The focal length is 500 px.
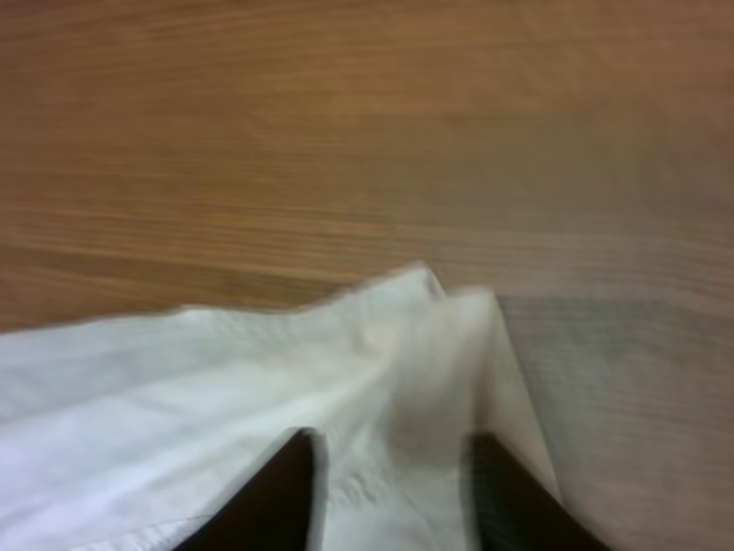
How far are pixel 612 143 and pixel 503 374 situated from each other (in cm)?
10.8

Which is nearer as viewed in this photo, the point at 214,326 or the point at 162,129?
the point at 214,326

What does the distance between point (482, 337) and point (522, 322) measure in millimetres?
17

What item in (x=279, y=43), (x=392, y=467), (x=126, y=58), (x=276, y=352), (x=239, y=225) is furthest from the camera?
(x=126, y=58)

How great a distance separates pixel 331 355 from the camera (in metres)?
0.206

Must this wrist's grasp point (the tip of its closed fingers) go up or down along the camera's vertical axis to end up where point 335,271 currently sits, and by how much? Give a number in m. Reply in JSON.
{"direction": "up", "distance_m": 0.036}

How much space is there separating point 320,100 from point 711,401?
21.0 cm

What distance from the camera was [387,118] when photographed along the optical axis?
9.20 inches

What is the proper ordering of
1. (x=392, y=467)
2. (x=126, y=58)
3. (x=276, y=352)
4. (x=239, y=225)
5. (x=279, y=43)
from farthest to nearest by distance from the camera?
1. (x=126, y=58)
2. (x=279, y=43)
3. (x=239, y=225)
4. (x=276, y=352)
5. (x=392, y=467)

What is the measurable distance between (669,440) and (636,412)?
0.53 inches

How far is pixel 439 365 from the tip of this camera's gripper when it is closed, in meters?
0.103

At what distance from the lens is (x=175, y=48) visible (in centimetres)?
27.8

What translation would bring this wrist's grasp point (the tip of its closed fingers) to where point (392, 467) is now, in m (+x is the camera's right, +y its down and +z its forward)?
(0.005, 0.039, 0.094)

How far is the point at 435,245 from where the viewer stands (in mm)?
210

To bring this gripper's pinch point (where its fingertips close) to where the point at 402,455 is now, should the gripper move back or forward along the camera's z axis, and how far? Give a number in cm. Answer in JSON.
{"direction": "forward", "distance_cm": 9.4}

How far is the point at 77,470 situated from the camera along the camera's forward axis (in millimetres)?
218

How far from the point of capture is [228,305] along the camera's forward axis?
225 millimetres

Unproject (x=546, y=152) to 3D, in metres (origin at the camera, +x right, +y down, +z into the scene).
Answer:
(0.078, -0.053, 0.210)

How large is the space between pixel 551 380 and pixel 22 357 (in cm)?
24.0

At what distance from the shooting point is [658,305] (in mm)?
182

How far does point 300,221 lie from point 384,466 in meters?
0.111

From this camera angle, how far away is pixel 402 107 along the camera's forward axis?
0.765 ft

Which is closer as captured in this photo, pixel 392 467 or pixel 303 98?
pixel 392 467

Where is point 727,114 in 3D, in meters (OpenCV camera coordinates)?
(0.149, -0.067, 0.196)

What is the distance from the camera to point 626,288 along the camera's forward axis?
0.612ft

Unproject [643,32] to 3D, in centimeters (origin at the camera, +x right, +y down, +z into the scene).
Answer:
(12.4, -10.9, 21.5)

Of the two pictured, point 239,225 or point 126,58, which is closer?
point 239,225
